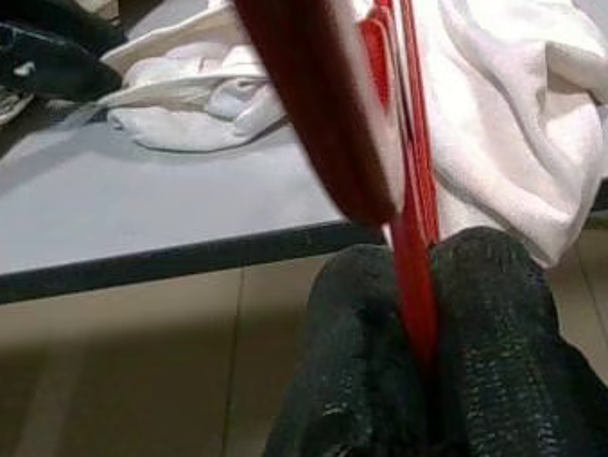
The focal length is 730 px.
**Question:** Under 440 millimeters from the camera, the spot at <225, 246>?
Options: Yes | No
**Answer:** Yes

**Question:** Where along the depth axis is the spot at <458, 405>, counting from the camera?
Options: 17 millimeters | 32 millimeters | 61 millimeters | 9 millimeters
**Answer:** 61 millimeters

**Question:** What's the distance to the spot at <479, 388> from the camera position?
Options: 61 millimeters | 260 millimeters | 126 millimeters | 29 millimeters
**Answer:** 61 millimeters

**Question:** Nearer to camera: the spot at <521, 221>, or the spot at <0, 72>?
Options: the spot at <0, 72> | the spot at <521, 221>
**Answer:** the spot at <521, 221>

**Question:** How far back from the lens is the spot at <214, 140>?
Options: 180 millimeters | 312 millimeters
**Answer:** 312 millimeters

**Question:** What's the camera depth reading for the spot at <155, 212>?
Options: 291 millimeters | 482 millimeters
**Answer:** 291 millimeters

